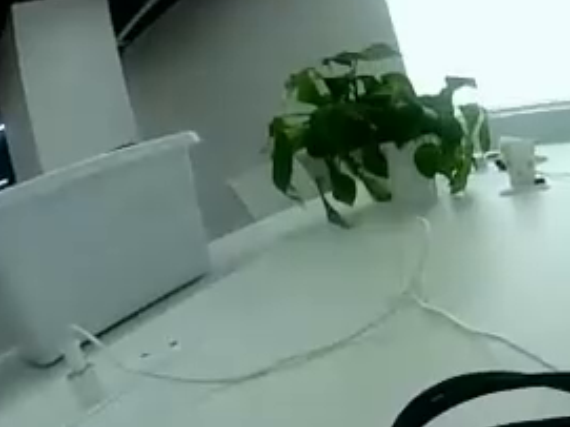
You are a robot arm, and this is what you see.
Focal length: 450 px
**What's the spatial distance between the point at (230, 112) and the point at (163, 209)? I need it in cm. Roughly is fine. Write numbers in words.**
Two hundred eighty-nine centimetres

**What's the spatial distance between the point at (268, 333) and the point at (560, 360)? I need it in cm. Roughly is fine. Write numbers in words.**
Twenty-six centimetres

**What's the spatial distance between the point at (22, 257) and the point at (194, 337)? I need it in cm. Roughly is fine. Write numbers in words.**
Twenty-eight centimetres

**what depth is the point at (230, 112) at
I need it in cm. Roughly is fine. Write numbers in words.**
Three hundred forty-six centimetres

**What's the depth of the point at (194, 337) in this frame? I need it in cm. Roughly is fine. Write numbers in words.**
Forty-five centimetres

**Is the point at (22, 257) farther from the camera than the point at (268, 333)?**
Yes

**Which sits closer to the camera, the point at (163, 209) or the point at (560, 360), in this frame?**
The point at (560, 360)

